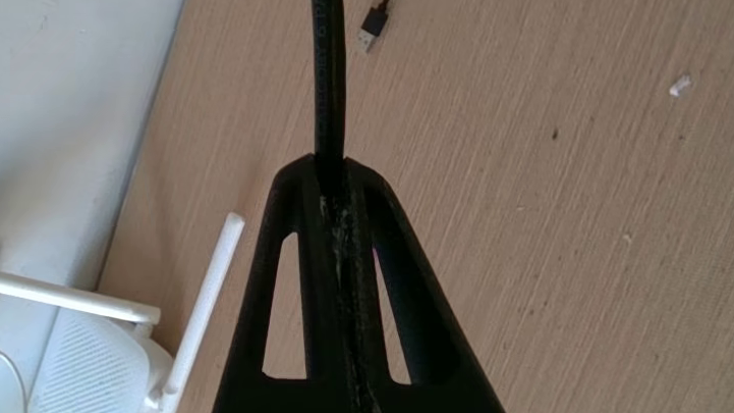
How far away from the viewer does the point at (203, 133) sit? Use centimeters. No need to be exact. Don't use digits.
Fifty centimetres.

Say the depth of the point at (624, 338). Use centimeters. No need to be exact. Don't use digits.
Thirty-six centimetres.

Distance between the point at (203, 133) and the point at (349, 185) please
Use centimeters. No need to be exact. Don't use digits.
Forty-one centimetres.

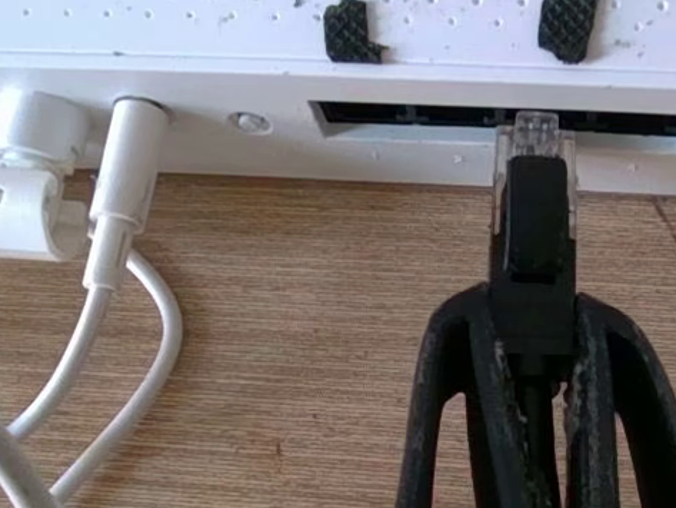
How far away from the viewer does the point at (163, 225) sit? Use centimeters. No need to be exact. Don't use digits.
Eighteen centimetres.

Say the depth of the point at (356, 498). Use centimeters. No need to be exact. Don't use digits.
Fifteen centimetres.

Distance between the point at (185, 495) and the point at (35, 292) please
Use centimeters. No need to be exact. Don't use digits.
Five centimetres.

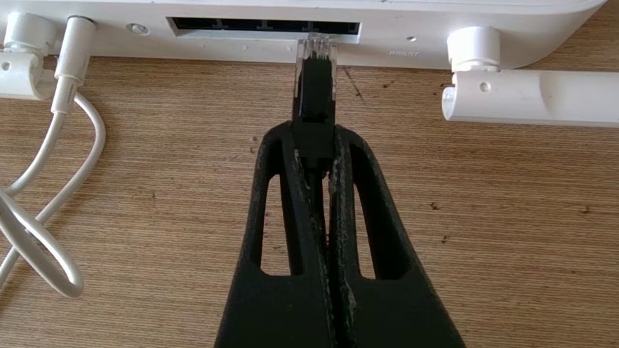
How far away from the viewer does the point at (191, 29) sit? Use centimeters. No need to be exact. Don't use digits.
Fourteen centimetres.

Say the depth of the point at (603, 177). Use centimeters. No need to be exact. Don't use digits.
Fourteen centimetres.

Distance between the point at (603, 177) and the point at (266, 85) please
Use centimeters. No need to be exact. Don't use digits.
Eleven centimetres.

